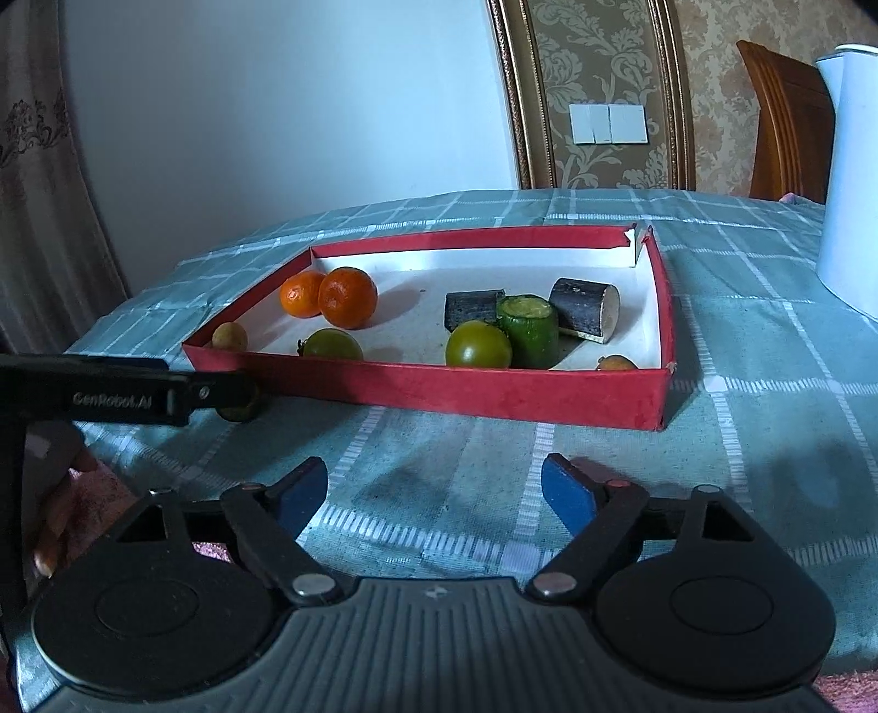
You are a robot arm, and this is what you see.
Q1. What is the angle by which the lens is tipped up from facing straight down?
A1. 57 deg.

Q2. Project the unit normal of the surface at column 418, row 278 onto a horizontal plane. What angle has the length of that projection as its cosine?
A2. 87 deg.

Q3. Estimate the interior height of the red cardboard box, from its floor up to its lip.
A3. 3.2 cm.

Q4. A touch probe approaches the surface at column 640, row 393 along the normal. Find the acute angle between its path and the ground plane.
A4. 2 deg.

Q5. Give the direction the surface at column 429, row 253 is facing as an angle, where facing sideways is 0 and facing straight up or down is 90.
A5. 21 deg.

